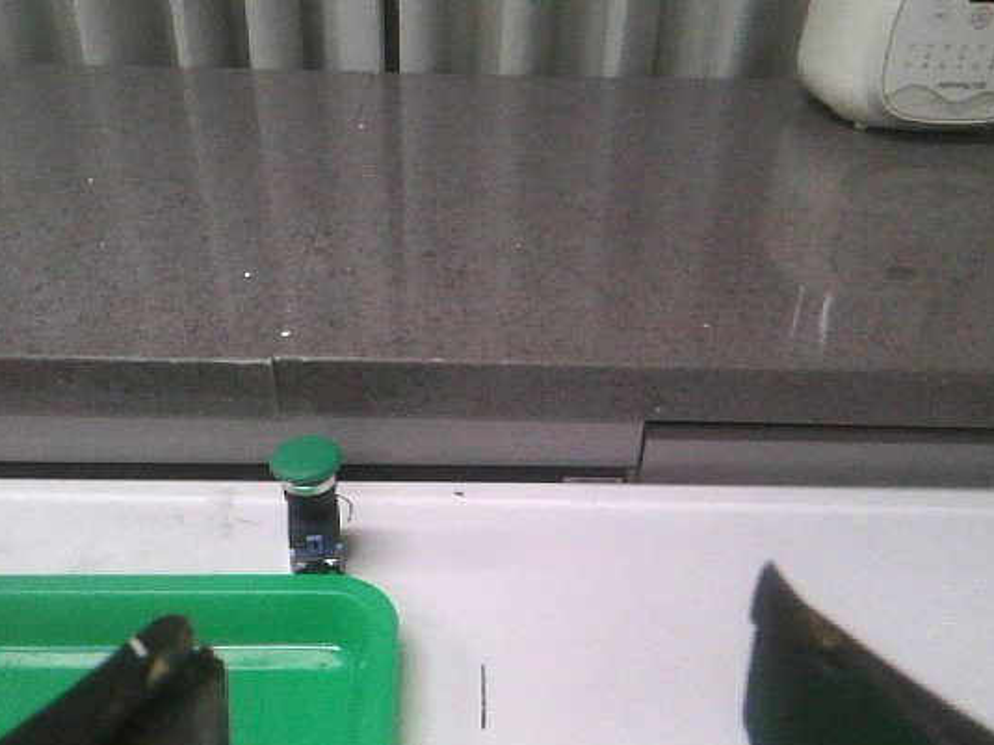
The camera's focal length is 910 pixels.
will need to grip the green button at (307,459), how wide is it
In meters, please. ~0.038 meters.
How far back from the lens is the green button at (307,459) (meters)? ~0.491 meters.
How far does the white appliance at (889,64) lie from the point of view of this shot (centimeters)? ~83.1 centimeters.
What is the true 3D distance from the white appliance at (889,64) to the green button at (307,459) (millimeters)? ~673 millimeters.
